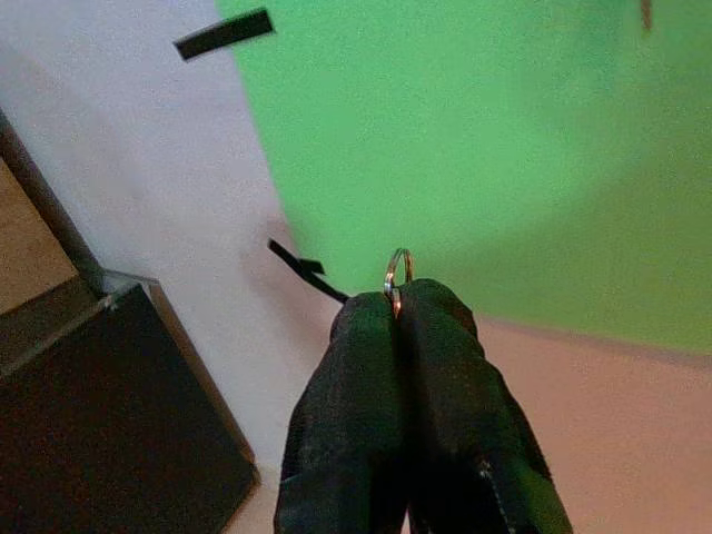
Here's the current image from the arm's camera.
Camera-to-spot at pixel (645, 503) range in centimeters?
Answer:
40.9
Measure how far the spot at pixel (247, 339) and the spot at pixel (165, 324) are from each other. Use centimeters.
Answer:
15.5
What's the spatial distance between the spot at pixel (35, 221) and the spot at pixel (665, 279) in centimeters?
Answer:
76.7
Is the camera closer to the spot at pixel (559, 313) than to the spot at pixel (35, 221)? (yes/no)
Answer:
Yes.
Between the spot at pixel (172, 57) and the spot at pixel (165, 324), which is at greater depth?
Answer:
spot at pixel (165, 324)
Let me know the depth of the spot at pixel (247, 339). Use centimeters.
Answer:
64.4
